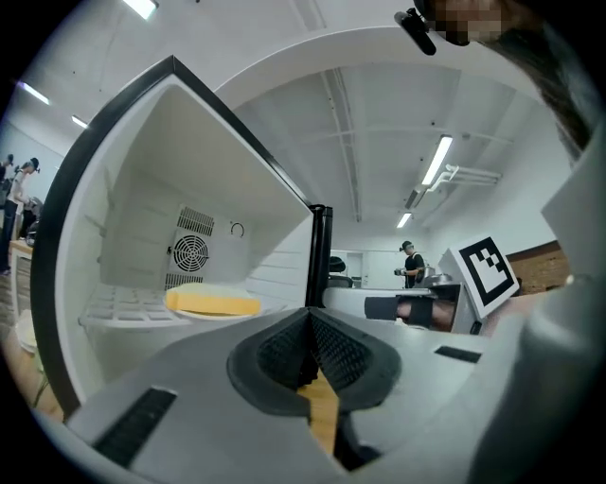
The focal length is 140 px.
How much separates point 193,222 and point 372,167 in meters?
3.261

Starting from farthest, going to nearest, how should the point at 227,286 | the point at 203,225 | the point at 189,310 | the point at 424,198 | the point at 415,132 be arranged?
the point at 424,198 → the point at 415,132 → the point at 227,286 → the point at 203,225 → the point at 189,310

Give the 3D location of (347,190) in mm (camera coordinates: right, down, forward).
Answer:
(1128, -1316, 3577)

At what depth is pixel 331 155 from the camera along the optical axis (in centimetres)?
254.1

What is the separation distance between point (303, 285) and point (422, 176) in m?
3.146

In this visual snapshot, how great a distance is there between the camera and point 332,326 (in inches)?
3.13

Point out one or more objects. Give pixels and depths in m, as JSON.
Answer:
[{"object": "food", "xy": [213, 302], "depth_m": 0.133}]

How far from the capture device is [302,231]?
365mm

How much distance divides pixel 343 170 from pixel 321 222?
3.038 metres

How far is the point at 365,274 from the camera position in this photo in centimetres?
461.7

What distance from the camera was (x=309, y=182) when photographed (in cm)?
348.5

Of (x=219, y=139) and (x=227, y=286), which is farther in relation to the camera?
(x=227, y=286)

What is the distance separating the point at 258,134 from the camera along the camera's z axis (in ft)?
7.183

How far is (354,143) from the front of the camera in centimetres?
215.9

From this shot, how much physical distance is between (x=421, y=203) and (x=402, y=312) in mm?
4563

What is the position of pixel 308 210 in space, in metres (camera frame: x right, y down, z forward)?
(0.010, -0.075, 0.353)

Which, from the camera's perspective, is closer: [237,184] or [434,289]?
[434,289]

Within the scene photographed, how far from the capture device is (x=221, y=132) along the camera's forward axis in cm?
13.7
